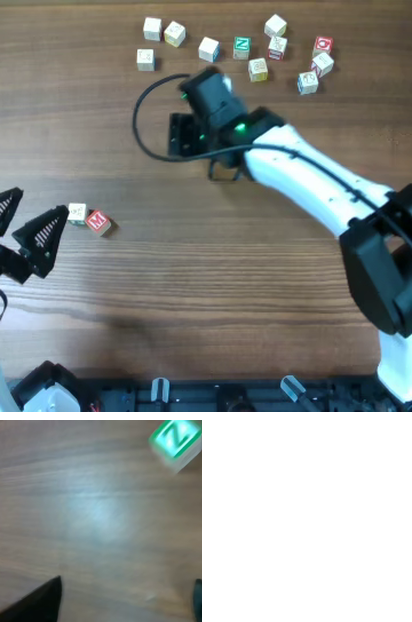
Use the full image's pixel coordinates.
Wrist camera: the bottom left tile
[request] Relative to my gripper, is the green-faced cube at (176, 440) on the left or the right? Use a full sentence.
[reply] With respect to the fingers, the green-faced cube at (176, 440) is located on the right.
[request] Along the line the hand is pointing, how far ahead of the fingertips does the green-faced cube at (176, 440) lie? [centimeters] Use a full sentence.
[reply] Counting only the direction the gripper points, the green-faced cube at (176, 440) is ahead of the jaw tips by 8.0 cm.
